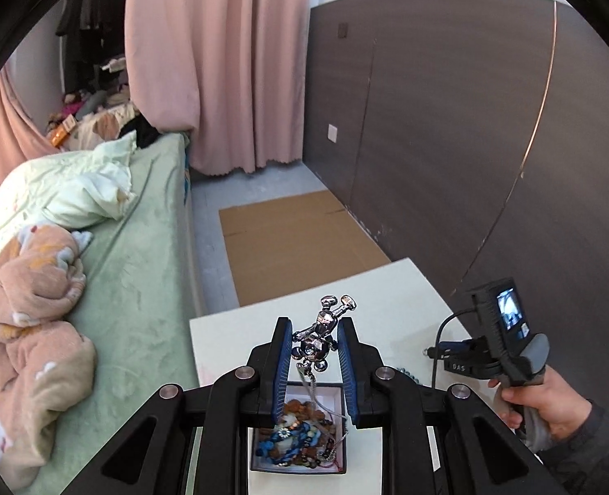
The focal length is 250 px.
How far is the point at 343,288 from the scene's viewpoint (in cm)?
44.4

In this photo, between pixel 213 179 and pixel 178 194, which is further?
pixel 213 179

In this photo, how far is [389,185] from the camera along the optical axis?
39.56 inches

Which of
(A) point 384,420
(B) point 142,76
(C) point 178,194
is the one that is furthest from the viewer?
(B) point 142,76

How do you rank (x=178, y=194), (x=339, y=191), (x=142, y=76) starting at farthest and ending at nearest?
(x=339, y=191)
(x=142, y=76)
(x=178, y=194)

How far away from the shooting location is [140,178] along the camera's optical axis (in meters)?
0.758

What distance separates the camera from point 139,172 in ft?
2.594

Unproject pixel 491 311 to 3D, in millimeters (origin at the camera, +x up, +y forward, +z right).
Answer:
(-66, 212, 201)

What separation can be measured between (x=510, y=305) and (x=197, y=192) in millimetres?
1662

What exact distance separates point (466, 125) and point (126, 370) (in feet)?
3.243

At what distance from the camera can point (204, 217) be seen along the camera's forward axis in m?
1.323

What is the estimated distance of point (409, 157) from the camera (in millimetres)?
853

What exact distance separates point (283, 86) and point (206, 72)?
1.545ft

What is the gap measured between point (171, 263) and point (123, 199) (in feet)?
1.057

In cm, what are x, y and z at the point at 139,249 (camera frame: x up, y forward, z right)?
(-0.1, 50.3, -38.7)

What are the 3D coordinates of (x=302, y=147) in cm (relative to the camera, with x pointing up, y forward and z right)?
(70.7, 169.7, -2.1)

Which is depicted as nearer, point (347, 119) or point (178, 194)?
point (178, 194)

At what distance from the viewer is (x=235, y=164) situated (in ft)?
5.168

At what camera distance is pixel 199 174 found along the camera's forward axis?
5.198 ft

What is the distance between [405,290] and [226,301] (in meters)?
0.715

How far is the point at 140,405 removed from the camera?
0.849 ft

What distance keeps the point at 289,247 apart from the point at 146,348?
2.869 feet

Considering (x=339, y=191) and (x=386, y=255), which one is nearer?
(x=386, y=255)
